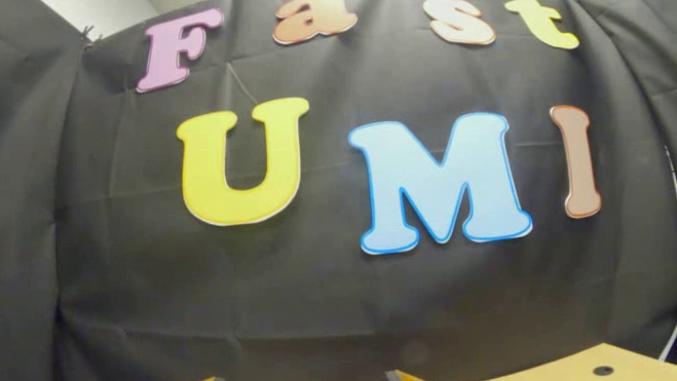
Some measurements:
Q1. Tell me the distance from the viewpoint to the surface at (255, 349). (in centimeters) Reply in plain English.
A1. 70.6 cm.

Q2. Find out if the surface at (248, 376) is farther than 130 cm from the camera
(yes/no)
A2. No

Q3. How far into the scene is the surface at (52, 140), counting from the camera (centimeters)? Reply in plain English.
A3. Roughly 96.4 cm from the viewpoint.

